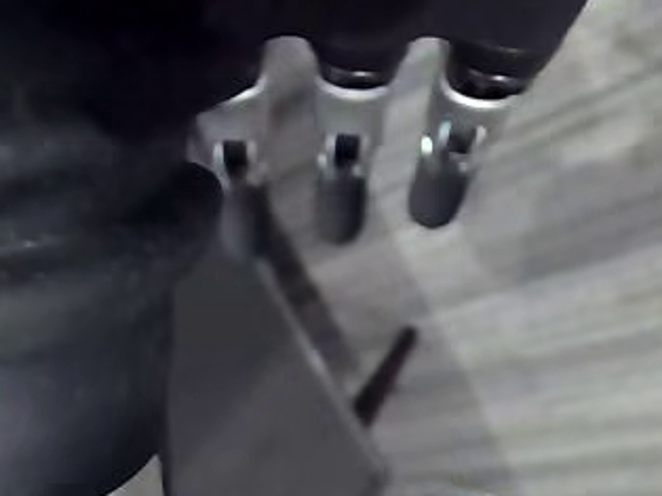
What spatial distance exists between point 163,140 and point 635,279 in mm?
714

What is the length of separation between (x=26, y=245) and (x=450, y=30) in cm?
7.3

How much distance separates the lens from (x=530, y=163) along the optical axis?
68.1 cm

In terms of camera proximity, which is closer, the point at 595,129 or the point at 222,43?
the point at 222,43

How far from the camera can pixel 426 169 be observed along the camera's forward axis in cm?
16.1

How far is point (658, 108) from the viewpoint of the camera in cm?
60.2

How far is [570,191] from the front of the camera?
674mm

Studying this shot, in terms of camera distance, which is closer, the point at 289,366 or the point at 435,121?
the point at 435,121

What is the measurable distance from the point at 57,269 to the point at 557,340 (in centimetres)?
76.8

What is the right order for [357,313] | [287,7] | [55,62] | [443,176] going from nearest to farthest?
[55,62]
[287,7]
[443,176]
[357,313]

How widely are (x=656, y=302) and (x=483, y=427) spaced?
0.980ft

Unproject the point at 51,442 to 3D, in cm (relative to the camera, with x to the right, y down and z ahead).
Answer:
(-2.9, 2.0, 6.5)

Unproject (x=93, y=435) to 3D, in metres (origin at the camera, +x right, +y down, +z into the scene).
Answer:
(-0.026, 0.020, 0.068)

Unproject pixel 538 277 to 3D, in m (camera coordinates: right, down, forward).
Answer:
(0.243, 0.034, 0.732)

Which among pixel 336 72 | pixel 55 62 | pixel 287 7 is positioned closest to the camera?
pixel 55 62

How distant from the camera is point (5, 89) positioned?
48 mm

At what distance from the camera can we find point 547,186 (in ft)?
2.24

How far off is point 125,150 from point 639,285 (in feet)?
2.37

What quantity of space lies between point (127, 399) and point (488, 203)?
684 mm

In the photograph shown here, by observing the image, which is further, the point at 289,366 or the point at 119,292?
the point at 289,366

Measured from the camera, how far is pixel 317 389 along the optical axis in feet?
2.05

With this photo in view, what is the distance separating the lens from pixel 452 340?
822mm

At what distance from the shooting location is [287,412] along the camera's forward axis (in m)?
0.59
